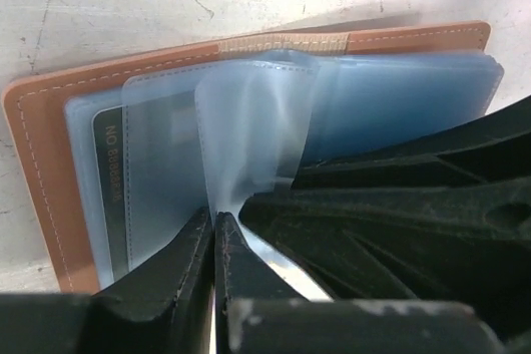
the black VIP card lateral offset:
1.1 inches left
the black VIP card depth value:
4.6 inches
